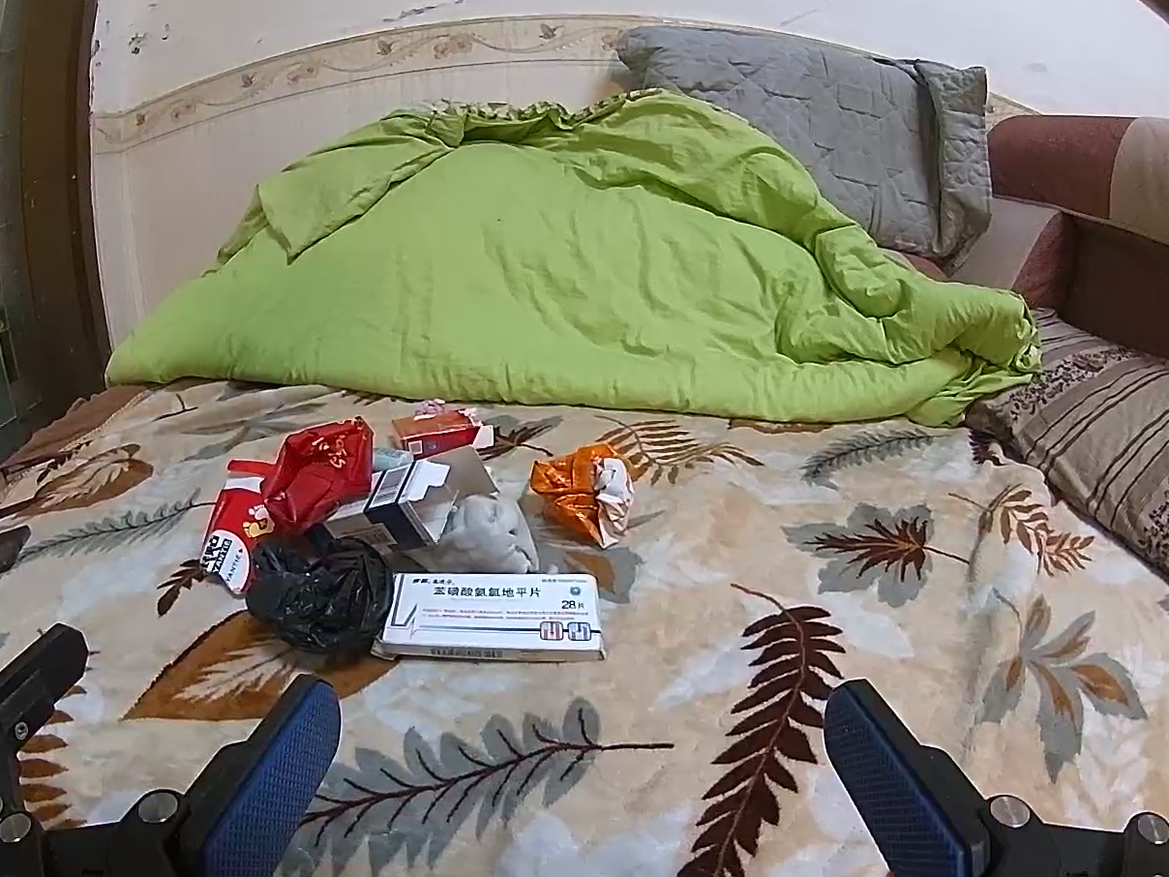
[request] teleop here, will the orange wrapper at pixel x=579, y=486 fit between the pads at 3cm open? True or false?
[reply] False
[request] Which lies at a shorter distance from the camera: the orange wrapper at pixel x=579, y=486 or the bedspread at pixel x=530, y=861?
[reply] Of the orange wrapper at pixel x=579, y=486 and the bedspread at pixel x=530, y=861, the one in front from the camera's view is the bedspread.
